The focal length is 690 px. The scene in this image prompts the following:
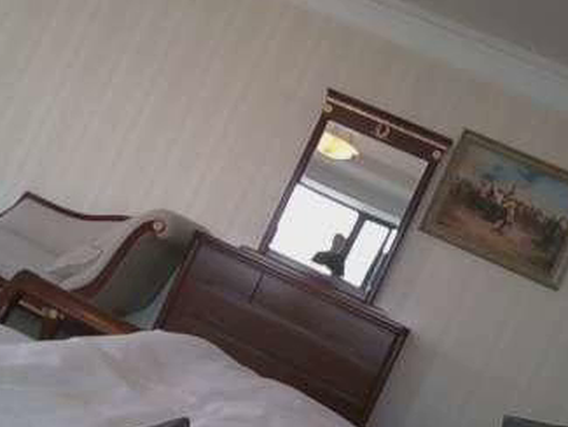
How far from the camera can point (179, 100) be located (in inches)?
157.24

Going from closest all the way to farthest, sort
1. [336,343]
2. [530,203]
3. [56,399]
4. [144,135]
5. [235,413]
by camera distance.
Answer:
[56,399]
[235,413]
[336,343]
[530,203]
[144,135]

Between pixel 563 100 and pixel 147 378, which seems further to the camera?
pixel 563 100

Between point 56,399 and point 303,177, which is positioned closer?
point 56,399

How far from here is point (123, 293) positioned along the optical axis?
3302 millimetres

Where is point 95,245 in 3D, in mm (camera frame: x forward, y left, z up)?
(3369, 912, -162)

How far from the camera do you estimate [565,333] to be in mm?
3479

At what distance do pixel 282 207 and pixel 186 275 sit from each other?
692mm

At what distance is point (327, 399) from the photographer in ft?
10.38

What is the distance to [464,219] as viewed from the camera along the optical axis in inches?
143.20

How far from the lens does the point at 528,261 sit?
3.56m

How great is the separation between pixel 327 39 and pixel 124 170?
1.35 m

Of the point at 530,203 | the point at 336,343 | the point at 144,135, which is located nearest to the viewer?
the point at 336,343

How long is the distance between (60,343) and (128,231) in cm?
210.0

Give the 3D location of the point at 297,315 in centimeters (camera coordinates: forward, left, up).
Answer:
(324.7, -6.6, -48.8)

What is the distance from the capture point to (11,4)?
4.24 metres

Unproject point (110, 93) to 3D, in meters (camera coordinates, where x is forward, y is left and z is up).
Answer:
(4.063, 0.990, 0.679)

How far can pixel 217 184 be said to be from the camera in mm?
3889

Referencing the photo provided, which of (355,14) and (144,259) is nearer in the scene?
(144,259)

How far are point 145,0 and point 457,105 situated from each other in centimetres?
187.5

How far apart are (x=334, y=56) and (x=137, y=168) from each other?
1272 millimetres

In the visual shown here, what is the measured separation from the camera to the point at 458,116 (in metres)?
3.73

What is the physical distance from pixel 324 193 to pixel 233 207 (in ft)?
1.68
